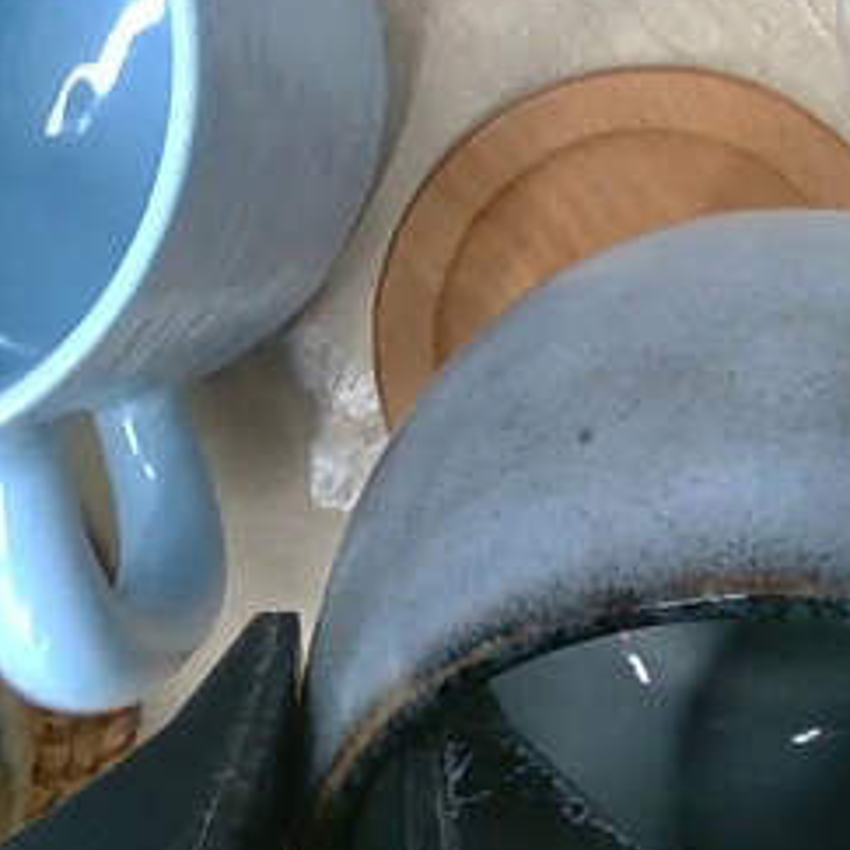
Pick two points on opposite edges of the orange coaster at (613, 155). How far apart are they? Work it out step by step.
Actual size ≈ 7.5 cm
Edge pixels: (379, 296), (807, 112)
Size in the image = √((807 - 379)² + (296 - 112)²) = 466 px
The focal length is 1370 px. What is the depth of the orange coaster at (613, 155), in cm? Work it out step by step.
Depth = focal length × actual size / size in the image = 1370 × 7.5 / 466 = 22.0 cm
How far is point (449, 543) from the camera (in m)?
0.11
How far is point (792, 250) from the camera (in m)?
0.12
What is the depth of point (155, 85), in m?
0.22
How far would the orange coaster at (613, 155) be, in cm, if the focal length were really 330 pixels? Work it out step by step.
Depth = focal length × actual size / size in the image = 330 × 7.5 / 466 = 5.3 cm
